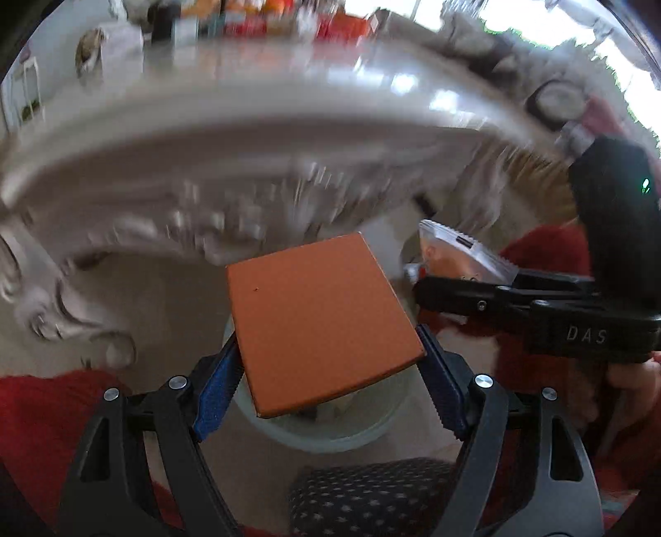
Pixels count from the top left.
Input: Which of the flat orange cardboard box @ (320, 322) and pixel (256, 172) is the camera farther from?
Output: Pixel (256, 172).
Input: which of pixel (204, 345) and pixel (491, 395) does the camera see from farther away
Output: Pixel (204, 345).
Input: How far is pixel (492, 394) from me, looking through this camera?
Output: 61 mm.
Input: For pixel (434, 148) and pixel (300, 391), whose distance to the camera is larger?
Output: Pixel (434, 148).
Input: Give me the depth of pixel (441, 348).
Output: 90 mm.
